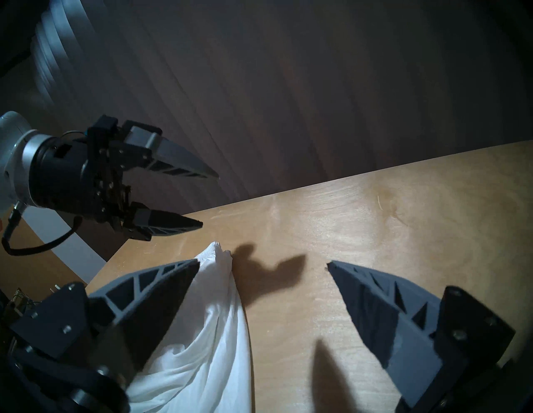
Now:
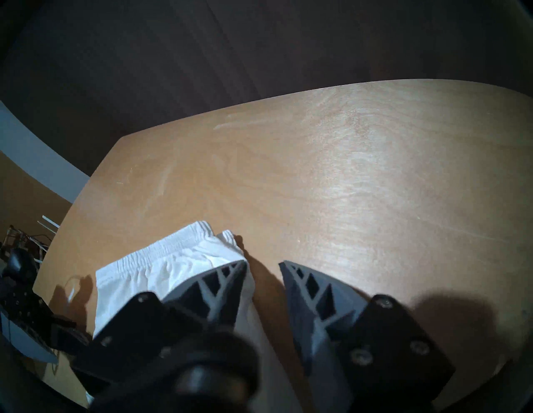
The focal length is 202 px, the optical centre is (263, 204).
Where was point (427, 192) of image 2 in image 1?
[290, 235]
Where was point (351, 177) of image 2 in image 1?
[266, 234]
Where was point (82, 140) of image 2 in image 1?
[96, 226]
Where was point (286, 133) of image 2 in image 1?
[246, 219]
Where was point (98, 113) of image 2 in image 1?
hidden
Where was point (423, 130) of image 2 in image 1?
[297, 212]
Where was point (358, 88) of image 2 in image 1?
[279, 196]
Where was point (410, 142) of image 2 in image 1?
[290, 217]
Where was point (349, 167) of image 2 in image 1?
[266, 231]
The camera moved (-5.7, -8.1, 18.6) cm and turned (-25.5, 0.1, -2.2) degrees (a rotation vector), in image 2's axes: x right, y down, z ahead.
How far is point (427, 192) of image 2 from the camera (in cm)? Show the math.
Match in image 1: (290, 235)
Lens distortion: too large to triangulate
Depth: about 10.9 cm
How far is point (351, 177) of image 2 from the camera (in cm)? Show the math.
Match in image 1: (266, 234)
Lens distortion: small
With the camera's turn undone = (266, 234) rotated by (25.5, -0.1, 2.2) degrees = (266, 142)
Disparity in x = 266 - 351 = -85 px
Pixels from centre = 266 - 263 = 3 px
Depth = (focal length * move right - pixels from centre * move ahead) / disparity = (202 * (-5.7) - 3 * 18.6) / (-85) = (-1151.4 - 55.8) / (-85) = -1207.2 / (-85) = 14.2 cm
